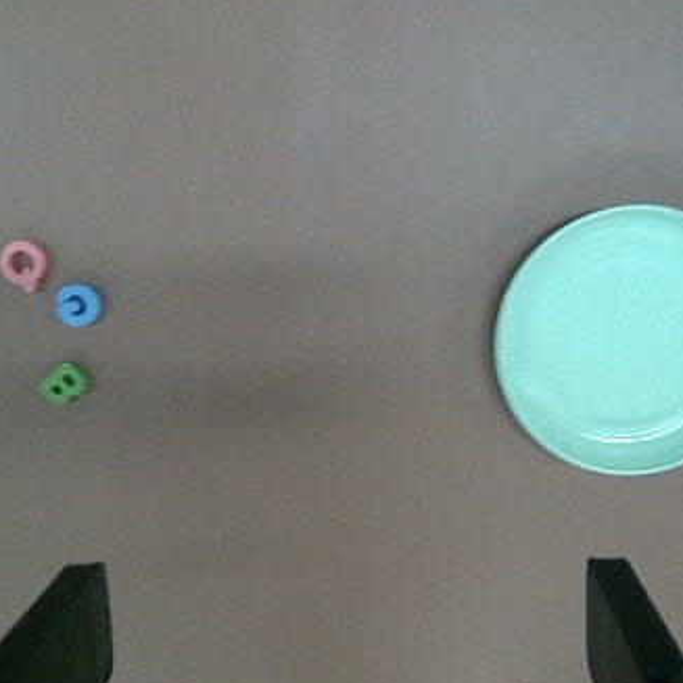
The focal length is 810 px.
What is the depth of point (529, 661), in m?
0.64
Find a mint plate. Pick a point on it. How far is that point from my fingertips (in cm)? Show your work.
Where the fingertips would meet: at (348, 575), depth ≈ 16.4 cm
Mint plate: at (636, 337), depth ≈ 59.9 cm
Forward = object depth − fingertip depth = 59.9 − 16.4 = 43.5 cm
Right of the fingertips ≈ 18.4 cm
Down from the fingertips ≈ -1.8 cm
Straight-line distance = √(forward² + right² + down²) = √(43.5² + 18.4² + (-1.8)²) = 47.3 cm
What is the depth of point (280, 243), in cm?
59.3
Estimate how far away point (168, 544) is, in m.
0.63
